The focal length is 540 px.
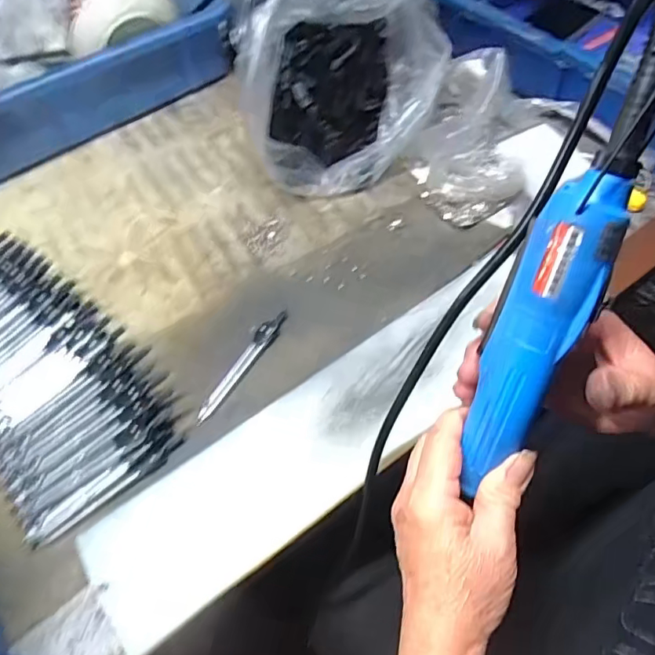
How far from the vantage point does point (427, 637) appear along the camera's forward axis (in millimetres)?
222

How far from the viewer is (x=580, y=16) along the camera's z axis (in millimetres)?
713

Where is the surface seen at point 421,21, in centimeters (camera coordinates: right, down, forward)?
(8.7, -26.3, 50.1)

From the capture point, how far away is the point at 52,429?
40.6 cm

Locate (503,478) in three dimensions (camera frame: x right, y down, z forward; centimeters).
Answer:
(8.9, 7.6, 25.3)

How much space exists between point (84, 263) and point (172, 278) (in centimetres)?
8.1

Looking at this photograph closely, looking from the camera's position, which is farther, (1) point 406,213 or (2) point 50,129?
(2) point 50,129

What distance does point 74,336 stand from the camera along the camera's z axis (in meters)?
0.44

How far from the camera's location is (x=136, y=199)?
58.1 cm

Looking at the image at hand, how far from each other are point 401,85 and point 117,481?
0.44 metres

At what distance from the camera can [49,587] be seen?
1.171 ft

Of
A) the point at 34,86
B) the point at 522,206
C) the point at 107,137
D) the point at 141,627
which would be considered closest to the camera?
the point at 141,627

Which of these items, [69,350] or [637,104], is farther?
[69,350]

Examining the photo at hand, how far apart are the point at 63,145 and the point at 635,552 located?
0.65 meters

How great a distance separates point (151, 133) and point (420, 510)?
0.55 meters

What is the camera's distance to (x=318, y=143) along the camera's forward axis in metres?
0.60

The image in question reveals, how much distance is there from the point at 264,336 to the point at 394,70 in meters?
0.31

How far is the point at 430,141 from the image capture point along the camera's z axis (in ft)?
1.78

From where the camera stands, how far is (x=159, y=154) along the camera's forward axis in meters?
0.63

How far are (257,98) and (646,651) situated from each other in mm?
471

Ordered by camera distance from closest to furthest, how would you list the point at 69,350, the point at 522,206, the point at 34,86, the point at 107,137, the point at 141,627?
1. the point at 141,627
2. the point at 69,350
3. the point at 522,206
4. the point at 34,86
5. the point at 107,137

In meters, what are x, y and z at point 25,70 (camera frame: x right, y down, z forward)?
(-0.286, -0.242, 0.606)
